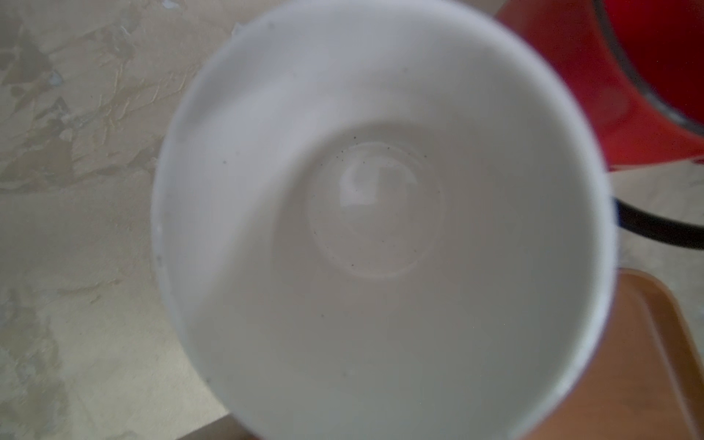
camera range to the spot at (136, 193): 14.1 cm
farther target (the spot at (623, 294), the spot at (341, 372)): the spot at (623, 294)
3D distance between the spot at (86, 217) and the spot at (48, 50): 9.4 cm
measured depth of the spot at (86, 70): 14.2 cm
the spot at (341, 372)–the spot at (623, 294) distance: 18.6 cm
range to the spot at (98, 257): 14.0 cm
